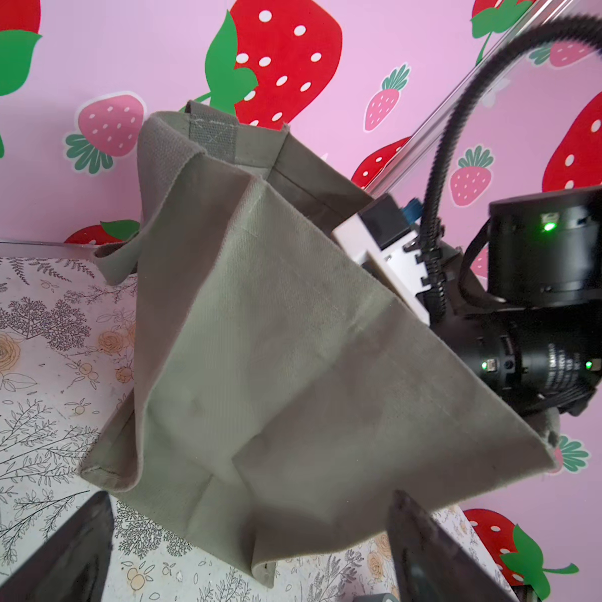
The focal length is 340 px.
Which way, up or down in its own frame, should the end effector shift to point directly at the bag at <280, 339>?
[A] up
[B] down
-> B
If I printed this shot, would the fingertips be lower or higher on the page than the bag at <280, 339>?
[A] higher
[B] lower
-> B
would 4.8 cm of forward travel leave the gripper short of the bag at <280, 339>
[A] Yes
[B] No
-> A
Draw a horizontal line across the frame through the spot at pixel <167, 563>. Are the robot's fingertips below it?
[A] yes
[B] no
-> B
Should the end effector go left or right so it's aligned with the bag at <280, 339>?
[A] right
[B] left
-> A
